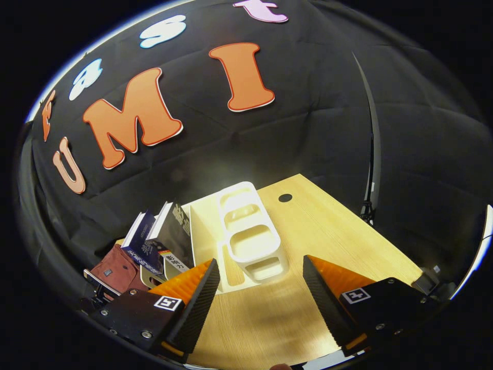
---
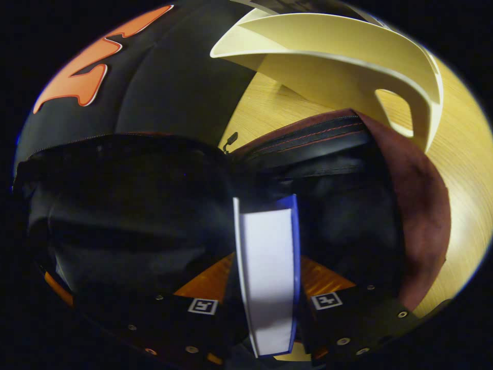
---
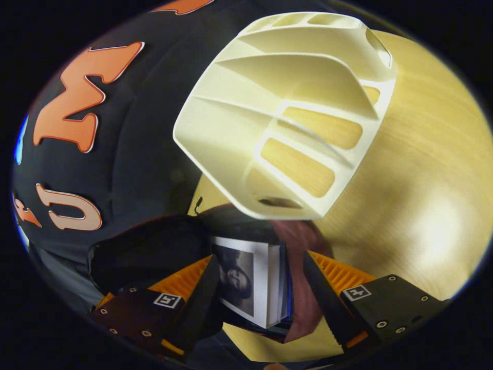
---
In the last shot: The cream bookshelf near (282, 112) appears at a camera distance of 30 cm.
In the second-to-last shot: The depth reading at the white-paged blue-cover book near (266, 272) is 8 cm.
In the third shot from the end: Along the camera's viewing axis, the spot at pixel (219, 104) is 46 cm out.
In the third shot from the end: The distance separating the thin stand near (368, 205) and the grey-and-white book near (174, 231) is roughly 98 cm.
